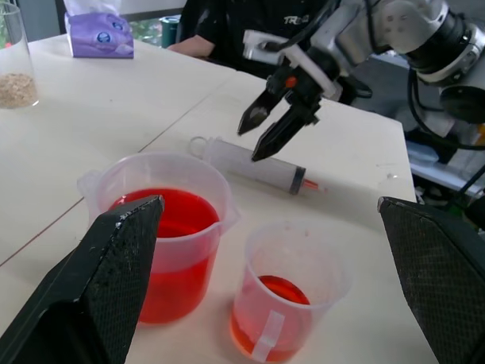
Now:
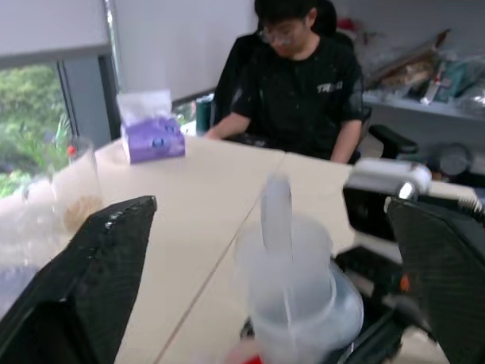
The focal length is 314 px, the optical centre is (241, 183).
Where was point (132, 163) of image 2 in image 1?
[76, 56]
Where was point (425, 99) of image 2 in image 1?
[392, 52]
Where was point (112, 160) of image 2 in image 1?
[52, 50]
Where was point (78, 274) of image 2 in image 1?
on the gripper
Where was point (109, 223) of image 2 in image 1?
on the gripper
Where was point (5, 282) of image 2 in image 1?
out of view
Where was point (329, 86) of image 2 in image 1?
[295, 18]
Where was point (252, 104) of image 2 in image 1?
[218, 27]
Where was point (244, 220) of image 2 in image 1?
[178, 116]
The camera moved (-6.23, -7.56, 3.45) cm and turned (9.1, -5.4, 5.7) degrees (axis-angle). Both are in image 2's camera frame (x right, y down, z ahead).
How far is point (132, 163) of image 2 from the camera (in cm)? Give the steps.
Match in image 1: (76, 56)
Lens distortion: small
Without the rotation = (76, 56) rotated by (-9.1, 5.4, -5.7) degrees = (110, 129)
Disparity in y = 129 - 163 = -34 px
Pixels from centre = 129 - 183 = -54 px
Depth = (focal length * move down - pixels from centre * move ahead) / disparity = (314 * (-7.56) - (-54) * 3.45) / (-34) = (-2373.84 - (-186.3)) / (-34) = -2187.54 / (-34) = 64.3 cm
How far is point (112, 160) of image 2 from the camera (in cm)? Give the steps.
Match in image 1: (52, 50)
Lens distortion: small
Without the rotation = (52, 50) rotated by (-9.1, 5.4, -5.7) degrees = (89, 126)
Disparity in y = 126 - 160 = -34 px
Pixels from centre = 126 - 183 = -57 px
Depth = (focal length * move down - pixels from centre * move ahead) / disparity = (314 * (-7.56) - (-57) * 3.45) / (-34) = (-2373.84 - (-196.65)) / (-34) = -2177.19 / (-34) = 64.0 cm
